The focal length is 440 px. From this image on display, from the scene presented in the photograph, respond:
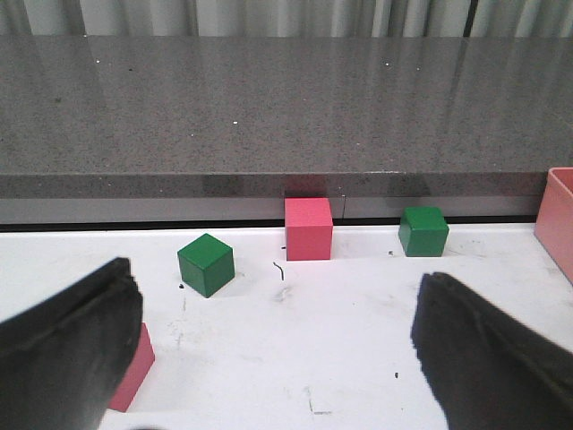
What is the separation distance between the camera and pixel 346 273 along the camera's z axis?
0.566 m

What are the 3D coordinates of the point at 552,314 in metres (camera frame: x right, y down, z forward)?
(0.307, 0.138, 0.512)

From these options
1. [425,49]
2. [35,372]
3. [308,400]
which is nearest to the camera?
[35,372]

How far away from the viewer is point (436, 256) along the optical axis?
0.592m

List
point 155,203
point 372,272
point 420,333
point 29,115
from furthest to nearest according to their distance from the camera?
point 29,115, point 155,203, point 372,272, point 420,333

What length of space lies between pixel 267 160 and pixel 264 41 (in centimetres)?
56.1

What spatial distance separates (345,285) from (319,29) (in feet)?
2.574

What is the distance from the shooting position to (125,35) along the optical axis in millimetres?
1103

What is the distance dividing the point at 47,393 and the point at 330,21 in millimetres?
1142

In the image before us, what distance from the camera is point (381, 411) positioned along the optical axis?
1.368ft

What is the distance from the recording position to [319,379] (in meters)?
0.444

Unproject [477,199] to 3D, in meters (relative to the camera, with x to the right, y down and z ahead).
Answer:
(0.269, 0.006, 0.625)

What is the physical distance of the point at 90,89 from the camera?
0.810 m

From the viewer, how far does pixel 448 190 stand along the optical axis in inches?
24.03

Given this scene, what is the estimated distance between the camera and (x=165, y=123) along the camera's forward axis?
70.2 cm

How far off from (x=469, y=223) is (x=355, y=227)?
0.554 ft

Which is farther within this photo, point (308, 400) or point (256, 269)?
point (256, 269)

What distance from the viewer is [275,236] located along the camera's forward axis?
2.051ft

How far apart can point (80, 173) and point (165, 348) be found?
263 mm

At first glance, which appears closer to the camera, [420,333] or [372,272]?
[420,333]

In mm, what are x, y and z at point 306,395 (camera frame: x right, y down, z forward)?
(19, 195, 430)

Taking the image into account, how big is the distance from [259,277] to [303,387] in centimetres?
15.9

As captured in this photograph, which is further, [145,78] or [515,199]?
[145,78]
